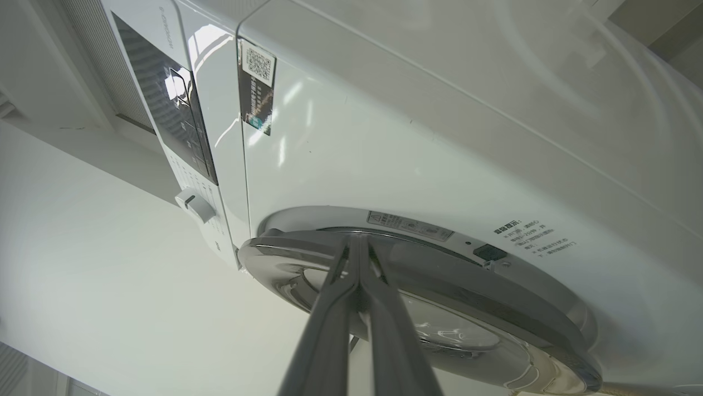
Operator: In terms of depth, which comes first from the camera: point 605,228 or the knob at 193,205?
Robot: point 605,228
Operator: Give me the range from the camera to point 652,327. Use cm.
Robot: About 21.8 cm from the camera.
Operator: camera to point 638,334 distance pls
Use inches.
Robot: 9.3 in, roughly.
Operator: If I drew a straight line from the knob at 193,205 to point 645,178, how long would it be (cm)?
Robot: I'd say 49.2 cm.
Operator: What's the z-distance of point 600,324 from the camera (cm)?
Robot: Close to 24.5 cm.
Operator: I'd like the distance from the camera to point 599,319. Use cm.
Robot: I'd say 24.0 cm.
